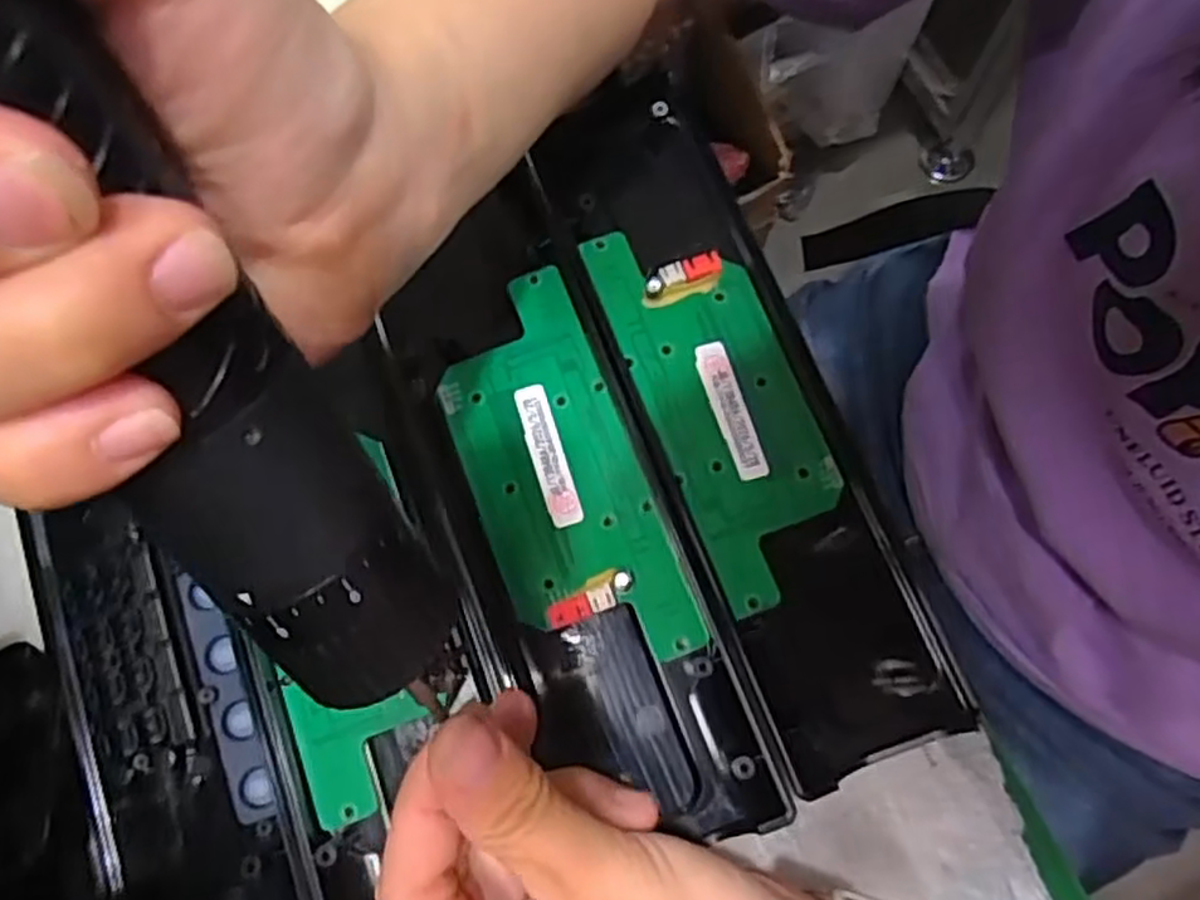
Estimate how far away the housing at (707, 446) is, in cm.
28.9
